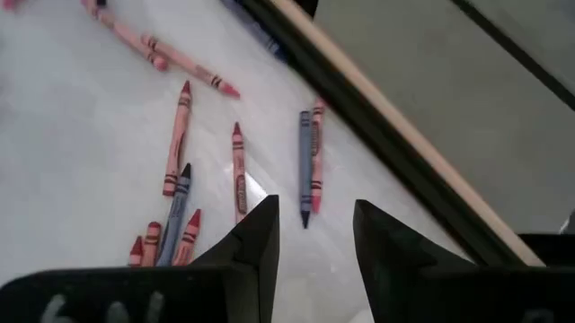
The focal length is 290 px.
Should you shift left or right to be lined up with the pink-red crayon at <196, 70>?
left
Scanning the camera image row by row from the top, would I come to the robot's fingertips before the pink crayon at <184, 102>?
no
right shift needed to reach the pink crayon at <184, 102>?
no
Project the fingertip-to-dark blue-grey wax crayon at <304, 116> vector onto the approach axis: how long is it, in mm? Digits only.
133
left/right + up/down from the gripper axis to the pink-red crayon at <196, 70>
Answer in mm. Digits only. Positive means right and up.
(-85, 43)
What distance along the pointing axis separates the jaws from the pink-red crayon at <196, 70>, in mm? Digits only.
145
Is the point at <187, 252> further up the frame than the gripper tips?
no
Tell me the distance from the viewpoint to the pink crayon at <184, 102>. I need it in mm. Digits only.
223
